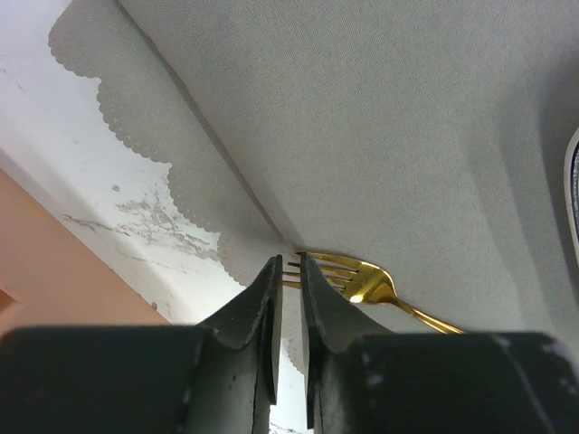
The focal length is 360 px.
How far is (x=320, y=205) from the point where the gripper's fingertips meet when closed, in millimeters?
27

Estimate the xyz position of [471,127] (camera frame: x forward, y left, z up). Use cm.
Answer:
(13.0, -6.6, 3.4)

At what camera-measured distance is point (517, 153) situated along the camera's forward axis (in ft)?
0.442

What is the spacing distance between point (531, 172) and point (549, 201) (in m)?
0.017

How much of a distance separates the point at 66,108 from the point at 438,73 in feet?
0.468

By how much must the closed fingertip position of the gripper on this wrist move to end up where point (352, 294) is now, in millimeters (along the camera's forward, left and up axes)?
(18, -29, -17)

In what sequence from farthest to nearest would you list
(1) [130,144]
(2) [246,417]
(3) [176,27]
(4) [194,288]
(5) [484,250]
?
1. (4) [194,288]
2. (5) [484,250]
3. (1) [130,144]
4. (3) [176,27]
5. (2) [246,417]

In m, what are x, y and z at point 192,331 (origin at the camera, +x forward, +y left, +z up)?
(0.034, 0.010, -0.011)

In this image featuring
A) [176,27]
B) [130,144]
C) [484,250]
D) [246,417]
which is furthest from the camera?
[484,250]

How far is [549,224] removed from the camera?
14.9cm

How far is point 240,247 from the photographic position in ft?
0.540

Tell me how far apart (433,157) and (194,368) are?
12.7 centimetres

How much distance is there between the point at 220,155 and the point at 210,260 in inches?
2.29

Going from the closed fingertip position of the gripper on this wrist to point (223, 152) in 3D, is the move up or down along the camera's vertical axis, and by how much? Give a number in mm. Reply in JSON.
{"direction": "up", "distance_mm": 45}

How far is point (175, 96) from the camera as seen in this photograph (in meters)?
0.130

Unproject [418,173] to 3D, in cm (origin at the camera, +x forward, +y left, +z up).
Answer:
(14.0, -4.9, 1.8)

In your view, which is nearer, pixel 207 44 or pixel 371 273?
pixel 207 44

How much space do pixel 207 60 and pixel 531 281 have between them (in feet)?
0.551

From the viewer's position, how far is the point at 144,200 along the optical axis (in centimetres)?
16.0

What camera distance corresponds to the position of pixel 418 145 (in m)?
0.134

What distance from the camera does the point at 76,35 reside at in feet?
0.396

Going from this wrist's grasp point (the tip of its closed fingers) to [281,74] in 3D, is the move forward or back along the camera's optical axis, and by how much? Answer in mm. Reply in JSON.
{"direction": "back", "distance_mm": 27}

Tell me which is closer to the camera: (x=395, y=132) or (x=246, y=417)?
(x=246, y=417)

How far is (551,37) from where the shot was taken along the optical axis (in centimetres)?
11.5

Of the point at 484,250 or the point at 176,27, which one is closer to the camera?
the point at 176,27

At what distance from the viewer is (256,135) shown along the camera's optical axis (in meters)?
0.134

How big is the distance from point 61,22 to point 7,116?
5.1 cm
